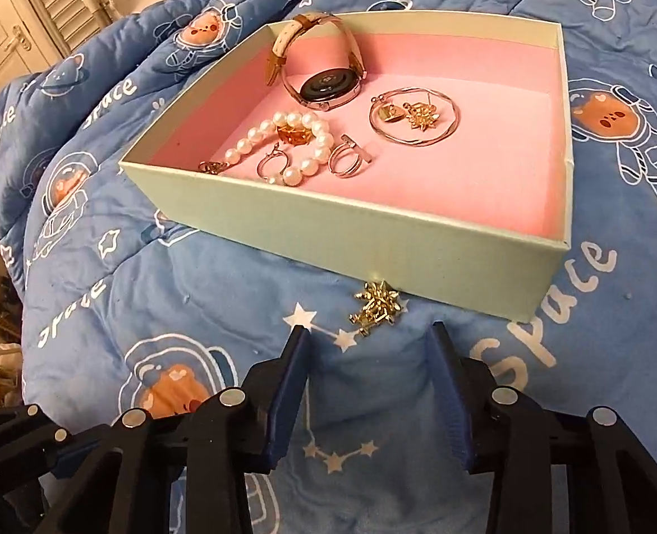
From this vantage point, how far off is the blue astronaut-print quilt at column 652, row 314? 3.4 in
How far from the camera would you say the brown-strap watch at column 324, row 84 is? 7.8 in
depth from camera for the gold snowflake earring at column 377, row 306 4.9 in
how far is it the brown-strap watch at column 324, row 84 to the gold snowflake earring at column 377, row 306 6.0 in
